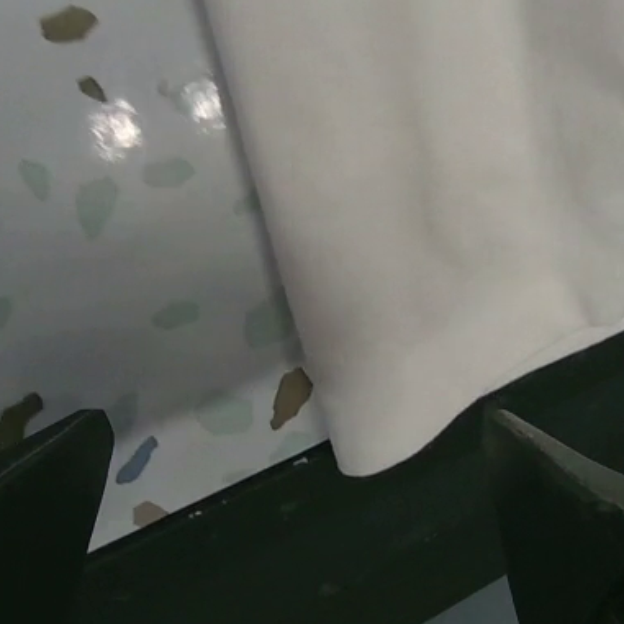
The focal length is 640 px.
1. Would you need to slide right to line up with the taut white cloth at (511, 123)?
yes
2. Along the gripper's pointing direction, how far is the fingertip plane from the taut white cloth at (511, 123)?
3.1 in
